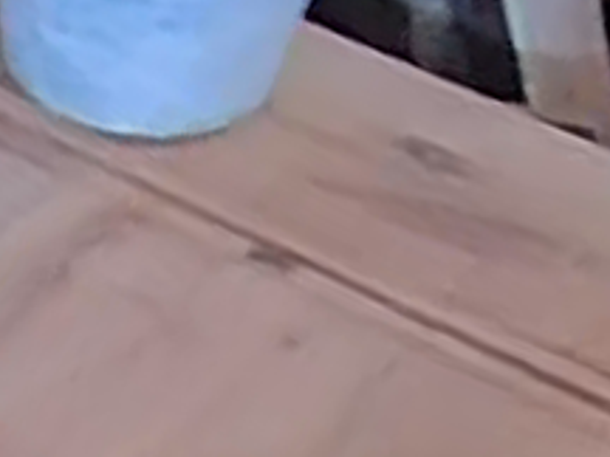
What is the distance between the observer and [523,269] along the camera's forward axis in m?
1.07

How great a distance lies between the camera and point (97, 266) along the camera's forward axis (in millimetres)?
1034

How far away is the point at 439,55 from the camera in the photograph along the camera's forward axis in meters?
1.47

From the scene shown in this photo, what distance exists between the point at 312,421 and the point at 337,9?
1.791 ft

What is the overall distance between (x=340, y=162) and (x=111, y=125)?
5.50 inches

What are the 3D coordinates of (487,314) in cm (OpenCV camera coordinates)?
(9.9, 4.7, 104.1)

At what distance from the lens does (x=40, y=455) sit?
2.895 ft

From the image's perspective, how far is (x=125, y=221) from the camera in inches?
42.03

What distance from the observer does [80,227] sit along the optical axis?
1053 mm

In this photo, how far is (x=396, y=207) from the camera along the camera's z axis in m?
1.09

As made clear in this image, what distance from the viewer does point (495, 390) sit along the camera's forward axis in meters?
1.01

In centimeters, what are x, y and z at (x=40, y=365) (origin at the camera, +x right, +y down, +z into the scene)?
(-13.5, 7.0, 94.2)

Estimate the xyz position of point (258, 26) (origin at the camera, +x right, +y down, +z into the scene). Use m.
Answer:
(-0.026, -0.112, 1.026)

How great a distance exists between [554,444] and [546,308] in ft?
0.30

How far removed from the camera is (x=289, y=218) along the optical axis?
1.07m

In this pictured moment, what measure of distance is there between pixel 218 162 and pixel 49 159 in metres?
0.10
